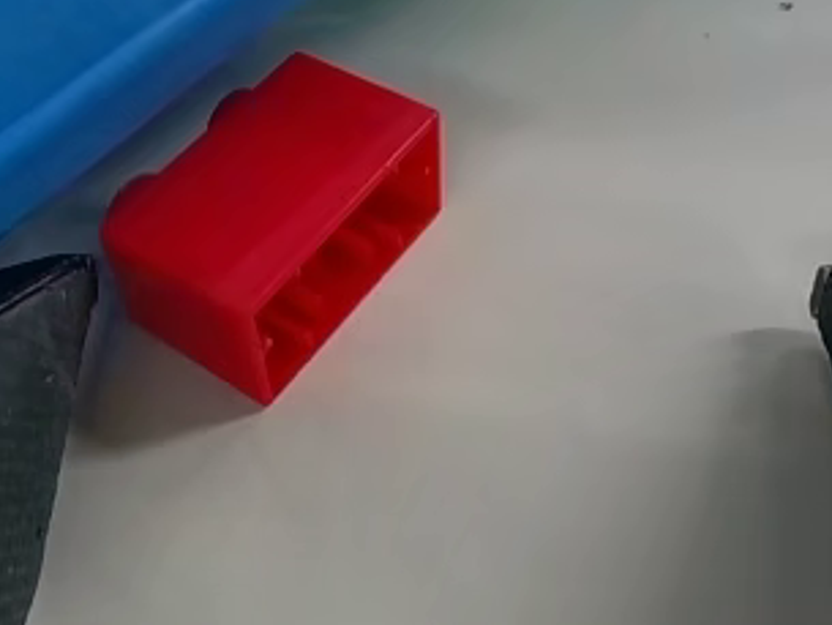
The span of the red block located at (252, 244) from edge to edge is 2.4 centimetres.
